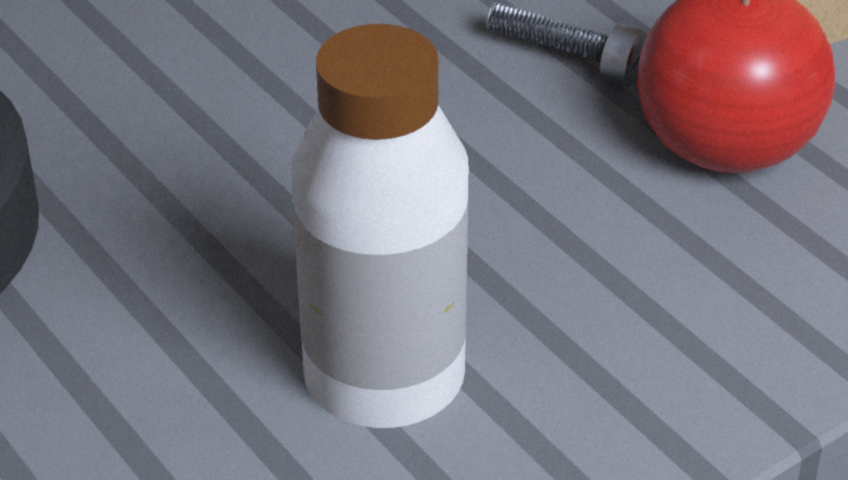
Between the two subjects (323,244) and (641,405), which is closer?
(323,244)

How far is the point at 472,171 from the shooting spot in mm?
606

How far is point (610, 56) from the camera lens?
24.69 inches

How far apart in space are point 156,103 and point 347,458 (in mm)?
169

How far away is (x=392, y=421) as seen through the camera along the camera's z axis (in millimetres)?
523

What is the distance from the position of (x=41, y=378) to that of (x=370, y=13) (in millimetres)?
196

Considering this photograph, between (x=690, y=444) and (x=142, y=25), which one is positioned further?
(x=142, y=25)

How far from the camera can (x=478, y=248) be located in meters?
0.58

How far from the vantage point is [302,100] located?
63.3 centimetres

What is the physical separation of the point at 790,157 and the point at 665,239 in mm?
49

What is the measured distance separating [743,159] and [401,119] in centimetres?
15.5

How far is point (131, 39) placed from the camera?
65.8 cm

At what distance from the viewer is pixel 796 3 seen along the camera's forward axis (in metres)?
0.58

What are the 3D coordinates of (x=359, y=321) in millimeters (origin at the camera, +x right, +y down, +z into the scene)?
(-17, 21, 499)

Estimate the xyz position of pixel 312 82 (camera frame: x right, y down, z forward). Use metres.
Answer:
(-0.037, -0.052, 0.640)

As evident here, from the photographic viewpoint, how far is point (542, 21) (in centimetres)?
64.2

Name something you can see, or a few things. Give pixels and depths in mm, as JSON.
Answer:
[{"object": "bottle", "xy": [381, 232], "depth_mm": 477}]
